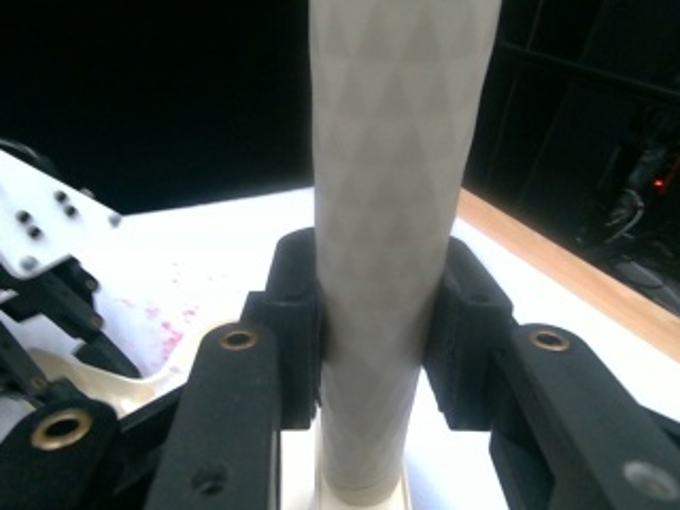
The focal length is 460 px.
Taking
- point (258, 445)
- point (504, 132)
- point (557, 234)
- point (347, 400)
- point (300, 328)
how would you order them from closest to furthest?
point (258, 445)
point (300, 328)
point (347, 400)
point (504, 132)
point (557, 234)

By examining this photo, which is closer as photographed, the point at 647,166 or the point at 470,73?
the point at 470,73

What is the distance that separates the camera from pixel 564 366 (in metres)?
0.066

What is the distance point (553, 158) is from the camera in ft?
4.431

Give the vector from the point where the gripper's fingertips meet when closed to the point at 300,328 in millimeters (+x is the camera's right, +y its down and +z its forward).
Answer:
(-13, 6, -35)

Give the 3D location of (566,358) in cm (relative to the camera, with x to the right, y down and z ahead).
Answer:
(3.3, 1.5, 6.7)

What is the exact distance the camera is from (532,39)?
49.52 inches

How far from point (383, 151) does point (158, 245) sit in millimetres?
382

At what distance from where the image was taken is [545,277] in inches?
17.27

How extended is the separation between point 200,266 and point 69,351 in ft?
0.403

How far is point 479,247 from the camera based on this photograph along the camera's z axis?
472 millimetres

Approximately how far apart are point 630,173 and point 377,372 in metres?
1.885

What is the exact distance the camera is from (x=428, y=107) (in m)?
0.063

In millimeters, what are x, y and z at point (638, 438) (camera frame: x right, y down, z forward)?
(34, 21, 53)

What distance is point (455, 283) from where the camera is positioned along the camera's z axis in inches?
3.27

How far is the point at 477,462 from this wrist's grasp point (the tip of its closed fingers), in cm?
20.5

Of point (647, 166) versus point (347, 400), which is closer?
point (347, 400)

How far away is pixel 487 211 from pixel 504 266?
0.154 meters

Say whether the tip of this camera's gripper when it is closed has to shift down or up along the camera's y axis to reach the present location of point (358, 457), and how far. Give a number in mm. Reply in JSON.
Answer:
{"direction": "down", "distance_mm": 45}

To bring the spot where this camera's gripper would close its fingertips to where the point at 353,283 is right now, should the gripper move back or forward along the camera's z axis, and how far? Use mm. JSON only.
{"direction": "back", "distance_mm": 32}

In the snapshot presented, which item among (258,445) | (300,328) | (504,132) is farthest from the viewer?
(504,132)

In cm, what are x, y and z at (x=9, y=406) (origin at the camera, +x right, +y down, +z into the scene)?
(-19.0, 8.8, 26.0)

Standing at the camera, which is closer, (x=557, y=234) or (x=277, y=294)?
(x=277, y=294)

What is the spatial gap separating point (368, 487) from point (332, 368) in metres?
0.057

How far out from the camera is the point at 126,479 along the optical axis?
60 millimetres

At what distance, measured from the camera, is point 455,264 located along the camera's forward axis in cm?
8.9

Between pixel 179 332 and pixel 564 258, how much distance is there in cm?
40.6
